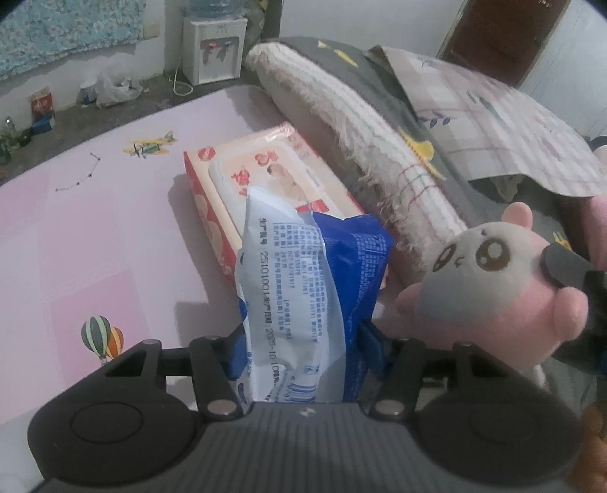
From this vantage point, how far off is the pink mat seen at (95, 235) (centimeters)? 21.8 cm
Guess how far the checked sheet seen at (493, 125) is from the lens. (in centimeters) 29.7 cm
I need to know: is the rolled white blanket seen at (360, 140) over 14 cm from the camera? Yes
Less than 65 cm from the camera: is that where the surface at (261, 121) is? Yes
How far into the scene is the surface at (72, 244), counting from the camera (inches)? 8.2 in
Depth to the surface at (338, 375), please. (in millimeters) 123 mm
